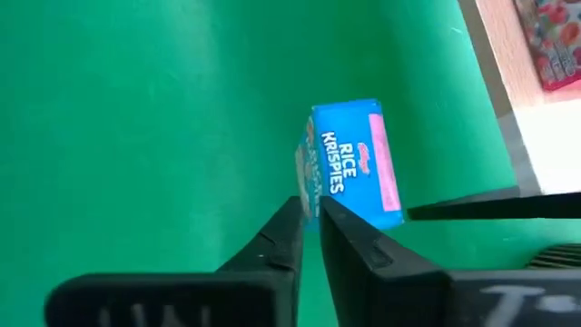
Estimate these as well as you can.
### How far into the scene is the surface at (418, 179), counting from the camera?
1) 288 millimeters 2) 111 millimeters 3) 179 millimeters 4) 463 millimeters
1

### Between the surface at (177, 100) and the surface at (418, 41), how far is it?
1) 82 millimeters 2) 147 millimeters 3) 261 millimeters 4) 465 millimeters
3

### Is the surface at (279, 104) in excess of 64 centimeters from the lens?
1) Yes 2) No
2

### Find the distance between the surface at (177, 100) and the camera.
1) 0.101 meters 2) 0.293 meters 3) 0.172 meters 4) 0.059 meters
2

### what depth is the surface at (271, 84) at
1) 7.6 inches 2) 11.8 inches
2

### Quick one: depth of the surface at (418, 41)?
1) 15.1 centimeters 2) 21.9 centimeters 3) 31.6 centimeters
3

